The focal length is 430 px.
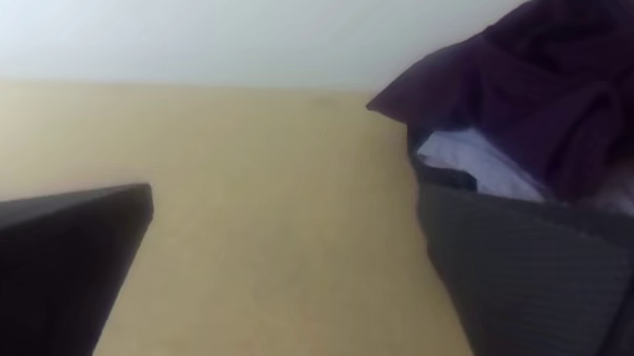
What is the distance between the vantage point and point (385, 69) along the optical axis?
64.1cm

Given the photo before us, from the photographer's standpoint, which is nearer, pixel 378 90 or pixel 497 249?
pixel 497 249

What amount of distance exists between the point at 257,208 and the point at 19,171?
25.9cm

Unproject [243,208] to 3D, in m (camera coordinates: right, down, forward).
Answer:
(-0.058, 0.025, 0.342)

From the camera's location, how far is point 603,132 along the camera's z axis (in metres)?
0.20

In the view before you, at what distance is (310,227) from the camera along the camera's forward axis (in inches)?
12.74

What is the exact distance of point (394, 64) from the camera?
635mm

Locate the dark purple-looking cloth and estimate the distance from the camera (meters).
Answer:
(562, 84), 0.220 meters

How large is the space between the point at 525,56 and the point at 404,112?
0.471 feet

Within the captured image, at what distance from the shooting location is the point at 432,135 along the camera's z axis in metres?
0.33

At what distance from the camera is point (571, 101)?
0.21 metres

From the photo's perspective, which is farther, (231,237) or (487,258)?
(231,237)

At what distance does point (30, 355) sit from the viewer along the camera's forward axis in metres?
0.06

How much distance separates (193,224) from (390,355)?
0.584ft

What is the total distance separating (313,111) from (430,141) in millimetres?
198

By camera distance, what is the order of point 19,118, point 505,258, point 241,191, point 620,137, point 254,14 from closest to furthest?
point 505,258, point 620,137, point 241,191, point 19,118, point 254,14

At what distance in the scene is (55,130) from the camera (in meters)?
0.45

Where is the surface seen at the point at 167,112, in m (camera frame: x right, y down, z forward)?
(-0.182, -0.076, 0.497)
